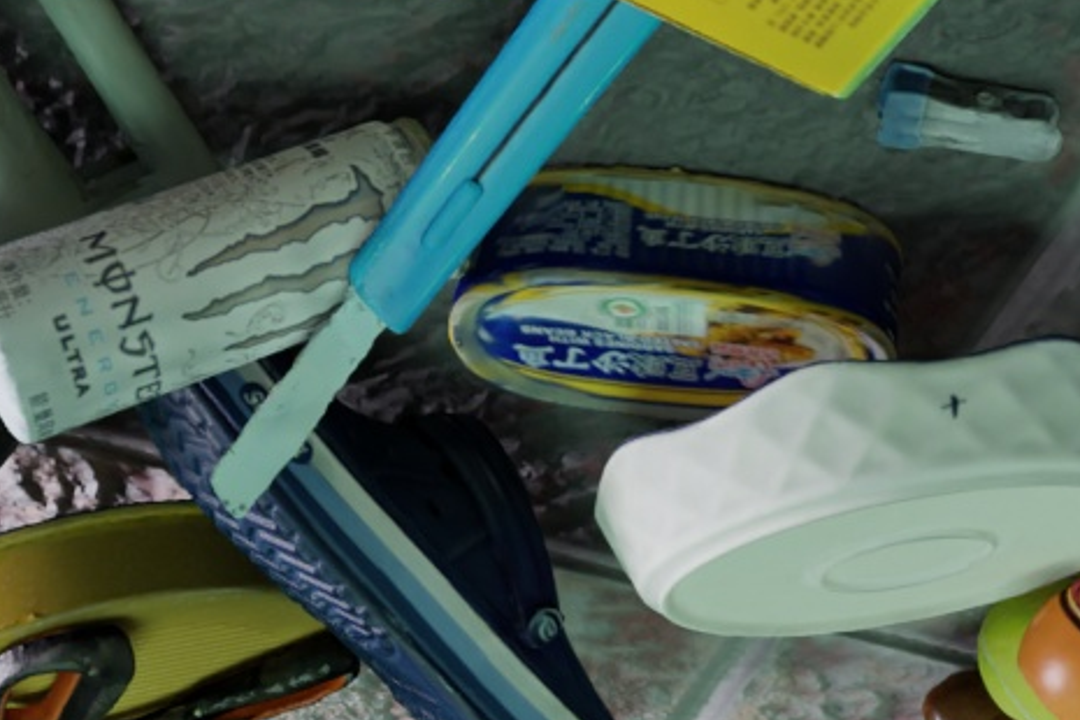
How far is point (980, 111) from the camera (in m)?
0.637
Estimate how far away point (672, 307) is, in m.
0.677
